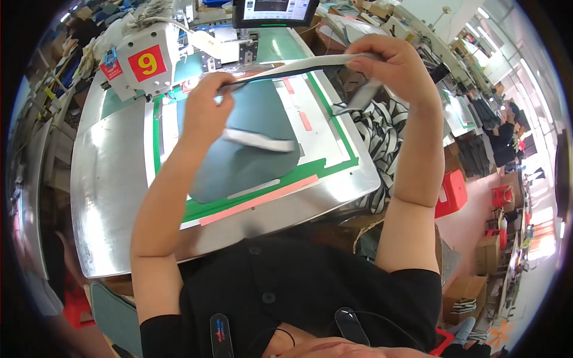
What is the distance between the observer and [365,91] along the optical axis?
0.300 m

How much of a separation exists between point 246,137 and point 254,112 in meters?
0.075

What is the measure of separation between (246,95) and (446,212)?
5.672 ft

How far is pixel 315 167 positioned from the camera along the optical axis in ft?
1.450

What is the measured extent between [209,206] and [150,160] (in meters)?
0.193

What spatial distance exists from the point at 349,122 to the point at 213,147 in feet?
1.244

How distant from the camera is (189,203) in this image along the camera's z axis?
354 millimetres

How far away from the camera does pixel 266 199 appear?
39.2 centimetres

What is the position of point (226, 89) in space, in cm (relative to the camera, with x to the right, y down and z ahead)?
(-9.0, -12.4, 23.5)

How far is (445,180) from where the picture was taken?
3.165 feet

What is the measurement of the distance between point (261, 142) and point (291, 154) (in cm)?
7.7

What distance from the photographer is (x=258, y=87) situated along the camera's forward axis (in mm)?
454

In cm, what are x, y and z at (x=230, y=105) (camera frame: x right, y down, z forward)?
(-8.1, -9.8, 23.6)

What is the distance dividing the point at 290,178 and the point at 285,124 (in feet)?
0.455

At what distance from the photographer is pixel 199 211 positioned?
35.7 centimetres

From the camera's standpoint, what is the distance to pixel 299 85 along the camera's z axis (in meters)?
0.502

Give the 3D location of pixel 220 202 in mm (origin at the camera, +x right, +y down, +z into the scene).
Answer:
(-143, 56, 368)

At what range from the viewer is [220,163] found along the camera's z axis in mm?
378
